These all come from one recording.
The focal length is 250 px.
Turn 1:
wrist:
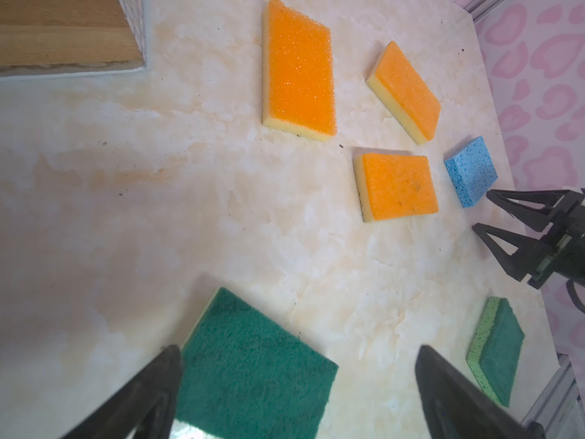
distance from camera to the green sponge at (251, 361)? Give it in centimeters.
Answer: 16
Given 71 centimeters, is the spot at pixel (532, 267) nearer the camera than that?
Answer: yes
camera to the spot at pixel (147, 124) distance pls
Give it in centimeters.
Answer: 18
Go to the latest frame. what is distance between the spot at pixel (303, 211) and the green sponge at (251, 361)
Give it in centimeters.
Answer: 12
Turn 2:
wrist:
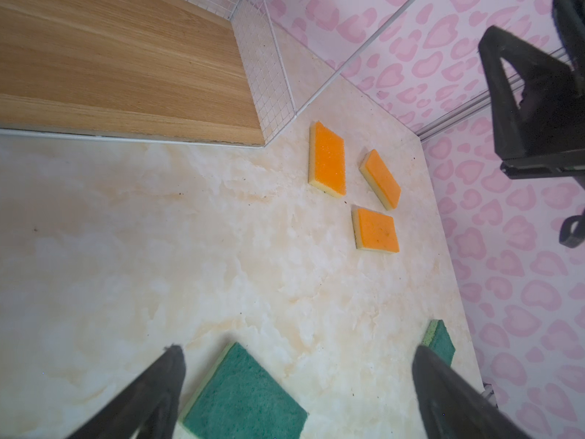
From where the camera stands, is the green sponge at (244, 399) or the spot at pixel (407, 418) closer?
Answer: green sponge at (244, 399)
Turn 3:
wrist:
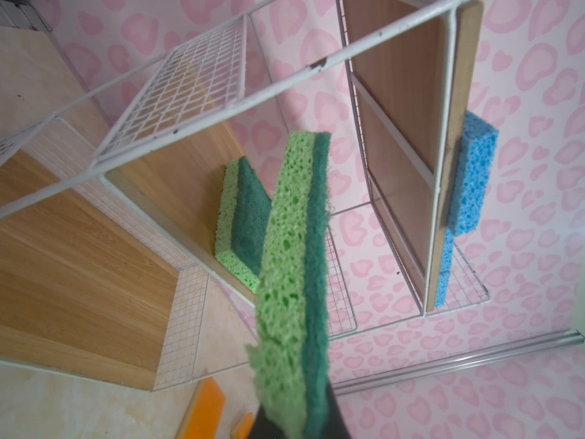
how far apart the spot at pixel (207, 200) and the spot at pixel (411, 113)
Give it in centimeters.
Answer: 16
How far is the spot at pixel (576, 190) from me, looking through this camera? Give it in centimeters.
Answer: 57
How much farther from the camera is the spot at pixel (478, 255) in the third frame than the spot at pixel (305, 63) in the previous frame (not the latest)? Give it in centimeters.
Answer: 16
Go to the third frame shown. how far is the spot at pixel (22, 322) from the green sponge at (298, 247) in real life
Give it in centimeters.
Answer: 33
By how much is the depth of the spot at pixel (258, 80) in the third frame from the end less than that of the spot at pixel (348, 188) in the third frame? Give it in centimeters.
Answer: 33
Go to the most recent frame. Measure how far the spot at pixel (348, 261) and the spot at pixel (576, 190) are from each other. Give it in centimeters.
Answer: 56
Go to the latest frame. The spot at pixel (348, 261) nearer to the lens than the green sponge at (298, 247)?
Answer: no
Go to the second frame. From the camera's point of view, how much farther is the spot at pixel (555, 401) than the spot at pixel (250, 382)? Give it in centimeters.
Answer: 33
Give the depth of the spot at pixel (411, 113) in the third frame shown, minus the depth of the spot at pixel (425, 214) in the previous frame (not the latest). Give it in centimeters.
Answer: -52
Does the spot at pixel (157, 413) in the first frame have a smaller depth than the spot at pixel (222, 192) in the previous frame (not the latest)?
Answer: yes
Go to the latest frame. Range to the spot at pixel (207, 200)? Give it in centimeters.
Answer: 20
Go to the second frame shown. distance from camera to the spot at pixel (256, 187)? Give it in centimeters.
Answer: 33
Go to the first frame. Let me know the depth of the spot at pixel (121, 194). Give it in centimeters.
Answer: 16
